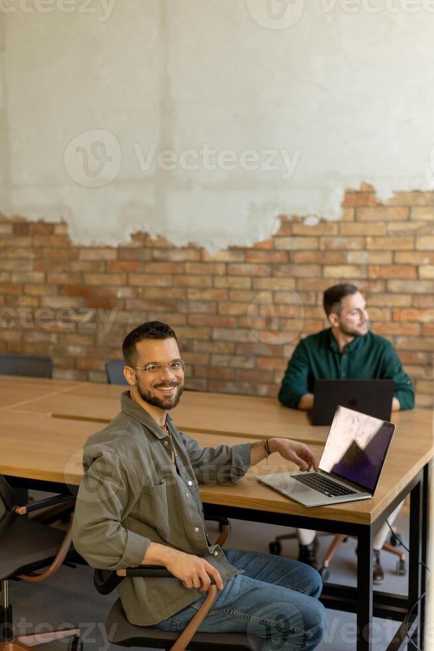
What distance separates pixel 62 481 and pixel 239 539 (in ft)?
5.18

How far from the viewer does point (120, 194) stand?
4.95 metres

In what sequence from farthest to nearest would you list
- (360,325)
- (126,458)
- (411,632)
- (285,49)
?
(285,49)
(360,325)
(411,632)
(126,458)

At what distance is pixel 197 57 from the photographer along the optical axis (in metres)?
4.63

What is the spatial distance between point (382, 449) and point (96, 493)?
877mm

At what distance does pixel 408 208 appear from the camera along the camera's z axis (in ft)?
13.8

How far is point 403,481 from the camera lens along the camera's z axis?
8.06 ft

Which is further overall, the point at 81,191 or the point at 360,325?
the point at 81,191

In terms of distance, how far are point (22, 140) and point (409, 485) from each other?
12.7 ft

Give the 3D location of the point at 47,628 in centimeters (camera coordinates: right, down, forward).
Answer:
(-68, 122, 293)

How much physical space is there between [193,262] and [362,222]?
3.75 feet

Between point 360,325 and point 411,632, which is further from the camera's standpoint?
point 360,325

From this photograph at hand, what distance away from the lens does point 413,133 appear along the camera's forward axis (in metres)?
4.18

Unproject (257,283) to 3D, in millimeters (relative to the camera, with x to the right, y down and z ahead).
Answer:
(255, -264, 4633)

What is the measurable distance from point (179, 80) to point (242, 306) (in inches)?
59.6

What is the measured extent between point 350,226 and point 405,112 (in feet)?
2.34

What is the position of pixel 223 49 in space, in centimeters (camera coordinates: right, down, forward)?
(4, -173, 456)

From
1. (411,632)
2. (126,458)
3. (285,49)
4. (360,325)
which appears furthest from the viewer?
(285,49)

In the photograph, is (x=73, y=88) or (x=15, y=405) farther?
(x=73, y=88)

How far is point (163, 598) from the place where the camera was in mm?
2031

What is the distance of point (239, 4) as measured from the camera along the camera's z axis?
4477 mm

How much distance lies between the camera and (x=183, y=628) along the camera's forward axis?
201 centimetres

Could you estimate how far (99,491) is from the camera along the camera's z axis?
6.42 feet
